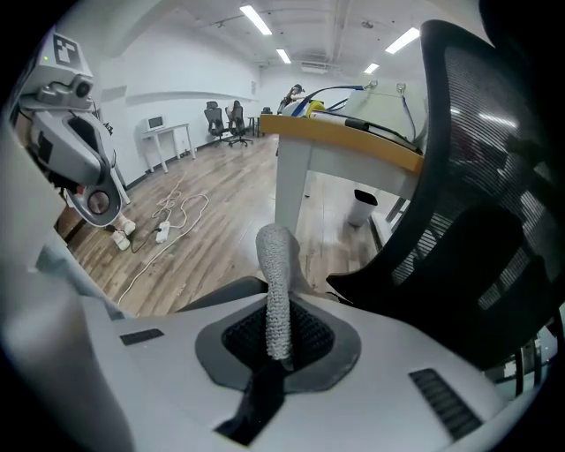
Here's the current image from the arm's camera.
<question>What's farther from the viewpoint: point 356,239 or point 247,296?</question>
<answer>Point 356,239.</answer>
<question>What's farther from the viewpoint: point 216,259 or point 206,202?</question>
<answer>Point 206,202.</answer>
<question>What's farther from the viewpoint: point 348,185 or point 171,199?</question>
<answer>Point 348,185.</answer>
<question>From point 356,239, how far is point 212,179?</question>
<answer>1.87 meters.</answer>
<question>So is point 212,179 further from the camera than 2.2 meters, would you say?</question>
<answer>No.</answer>
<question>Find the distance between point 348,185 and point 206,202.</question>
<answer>1.87 meters.</answer>
